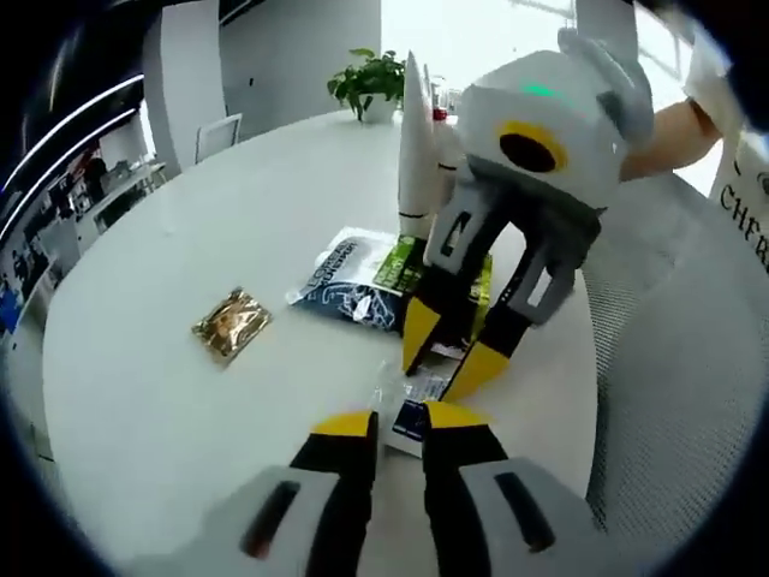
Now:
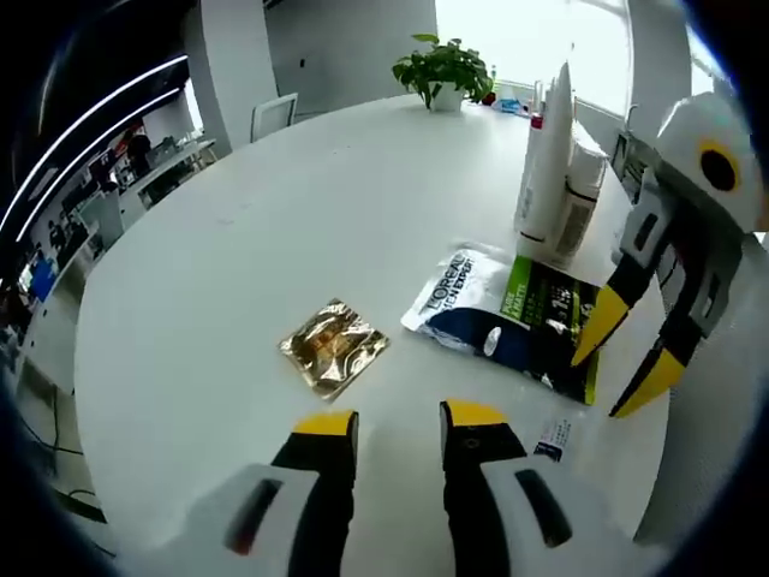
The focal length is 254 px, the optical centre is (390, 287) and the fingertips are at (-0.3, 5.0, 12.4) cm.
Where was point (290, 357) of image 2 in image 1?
[199, 337]
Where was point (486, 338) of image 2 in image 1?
[356, 306]
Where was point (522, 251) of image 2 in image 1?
[403, 230]
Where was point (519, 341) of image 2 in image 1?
[390, 307]
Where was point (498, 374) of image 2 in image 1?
[367, 336]
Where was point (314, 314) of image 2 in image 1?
[221, 301]
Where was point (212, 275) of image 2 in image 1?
[152, 281]
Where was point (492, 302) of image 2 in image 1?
[366, 275]
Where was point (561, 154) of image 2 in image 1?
[421, 142]
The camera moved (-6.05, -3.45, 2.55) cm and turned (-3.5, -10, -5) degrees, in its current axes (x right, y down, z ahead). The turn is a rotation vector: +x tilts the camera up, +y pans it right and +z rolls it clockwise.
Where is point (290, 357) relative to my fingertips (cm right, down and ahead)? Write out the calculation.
Match in image 1: (199, 337)
Lens distortion: large, but it mostly cancels out here
Without the rotation = (199, 337) rotated by (3.5, 10, 5) degrees = (260, 304)
Shift in y = 304 - 357 = -53 px
Pixels from centre = 304 - 287 = 17 px
Depth = (focal length × move down - pixels from centre × move ahead) / shift = (254 × (-3.45) - 17 × 2.55) / (-53) = (-876.3 - 43.35) / (-53) = -919.65 / (-53) = 17.4 cm
Right of the camera ≈ -7.4 cm
Down from the camera ≈ 5.2 cm
From the fingertips = (right, down, depth) - fingertips = (-7.4, 5.2, 17.4) - (-0.3, 5.0, 12.4) = (-7.1, 0.2, 5.0) cm
Between the fingers? no
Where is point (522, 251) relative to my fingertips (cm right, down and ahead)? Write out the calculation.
Match in image 1: (403, 230)
Lens distortion: too large to triangulate
Depth ≈ 21.2 cm
Right of the camera ≈ 12.3 cm
Down from the camera ≈ -3.3 cm
From the fingertips = (right, down, depth) - fingertips = (12.3, -3.3, 21.2) - (-0.3, 5.0, 12.4) = (12.6, -8.3, 8.8) cm
Between the fingers? no
